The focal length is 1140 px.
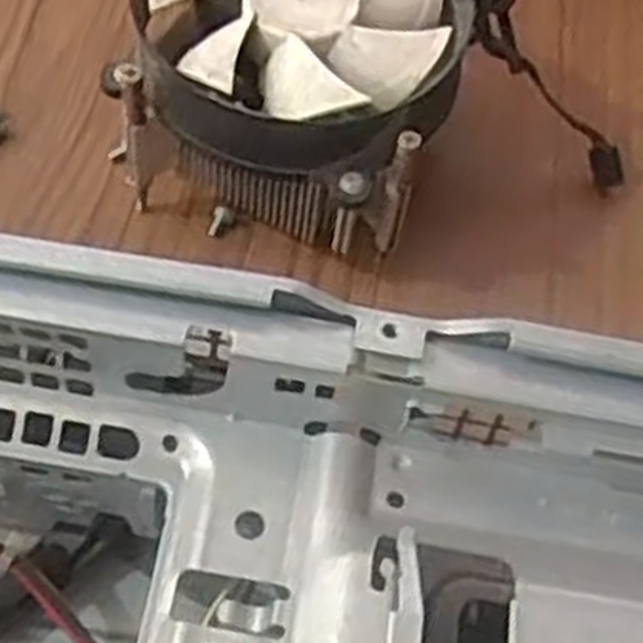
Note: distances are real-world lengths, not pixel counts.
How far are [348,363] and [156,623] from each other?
2.45 inches

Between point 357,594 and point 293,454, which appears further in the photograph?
point 293,454

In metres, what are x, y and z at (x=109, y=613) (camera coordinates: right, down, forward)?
(-0.052, 0.071, 0.283)

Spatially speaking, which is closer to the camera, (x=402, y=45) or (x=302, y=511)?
(x=302, y=511)

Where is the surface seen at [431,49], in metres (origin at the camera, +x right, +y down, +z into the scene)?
(0.030, -0.074, 0.308)

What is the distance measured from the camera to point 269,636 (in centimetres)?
22.0

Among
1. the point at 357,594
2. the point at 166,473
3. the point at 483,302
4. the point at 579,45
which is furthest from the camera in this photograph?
the point at 579,45

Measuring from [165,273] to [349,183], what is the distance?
3.74 inches

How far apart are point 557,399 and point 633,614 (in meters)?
0.04

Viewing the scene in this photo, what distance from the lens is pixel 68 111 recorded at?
371 mm

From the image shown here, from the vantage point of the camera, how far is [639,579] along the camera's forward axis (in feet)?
0.75

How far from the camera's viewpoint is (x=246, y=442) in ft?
0.79

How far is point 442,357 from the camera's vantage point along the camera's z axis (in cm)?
22.5

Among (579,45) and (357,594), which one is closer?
(357,594)

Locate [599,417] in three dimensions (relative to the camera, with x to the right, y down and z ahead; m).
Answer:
(0.053, 0.018, 0.223)

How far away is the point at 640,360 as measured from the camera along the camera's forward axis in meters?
0.22

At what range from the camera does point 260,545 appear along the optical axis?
0.756 feet

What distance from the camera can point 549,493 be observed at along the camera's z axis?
0.795 feet

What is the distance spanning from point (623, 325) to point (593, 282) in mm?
16

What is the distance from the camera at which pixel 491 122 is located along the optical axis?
380 millimetres

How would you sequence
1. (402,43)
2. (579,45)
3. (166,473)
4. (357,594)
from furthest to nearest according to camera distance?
1. (579,45)
2. (402,43)
3. (166,473)
4. (357,594)

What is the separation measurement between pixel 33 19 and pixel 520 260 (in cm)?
18.9

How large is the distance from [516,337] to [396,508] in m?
0.04
